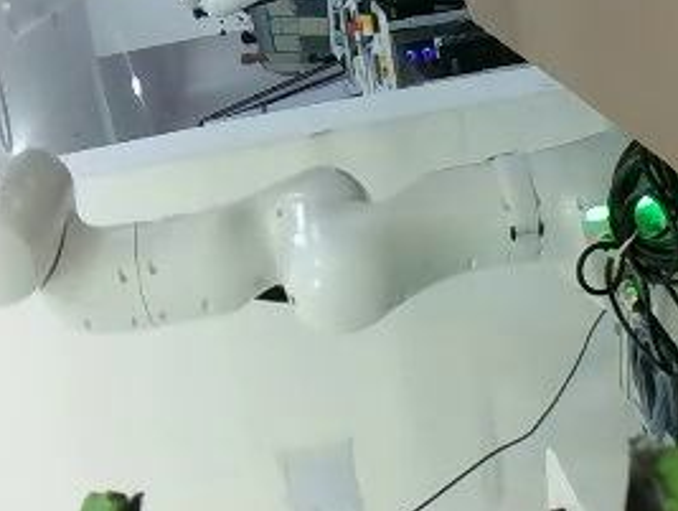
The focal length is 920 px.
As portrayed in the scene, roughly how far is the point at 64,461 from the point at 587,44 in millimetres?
1472

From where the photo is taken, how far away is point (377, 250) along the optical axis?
0.867 m

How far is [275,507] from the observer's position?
70.35 inches

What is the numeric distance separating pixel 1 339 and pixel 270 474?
591 mm

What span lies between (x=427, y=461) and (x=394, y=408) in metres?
0.137

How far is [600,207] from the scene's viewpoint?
2.889ft

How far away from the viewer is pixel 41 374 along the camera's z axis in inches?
67.50

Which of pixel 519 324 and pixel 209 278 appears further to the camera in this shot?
pixel 519 324

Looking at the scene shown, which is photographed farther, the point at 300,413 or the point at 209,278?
the point at 300,413

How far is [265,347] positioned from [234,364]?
70mm

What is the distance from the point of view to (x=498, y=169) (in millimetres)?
908

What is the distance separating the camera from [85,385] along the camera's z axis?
171.9 cm

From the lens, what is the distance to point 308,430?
172.6cm

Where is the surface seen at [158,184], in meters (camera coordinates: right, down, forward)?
(-0.326, -0.127, 1.619)

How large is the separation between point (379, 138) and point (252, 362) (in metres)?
0.474

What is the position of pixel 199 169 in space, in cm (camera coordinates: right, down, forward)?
(-25.1, -15.3, 161.3)

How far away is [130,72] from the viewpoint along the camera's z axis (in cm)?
513.0

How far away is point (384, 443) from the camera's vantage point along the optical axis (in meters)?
1.733

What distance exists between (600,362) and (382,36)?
133.1 centimetres

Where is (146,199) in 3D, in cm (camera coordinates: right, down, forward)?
(-35.1, -10.0, 162.8)
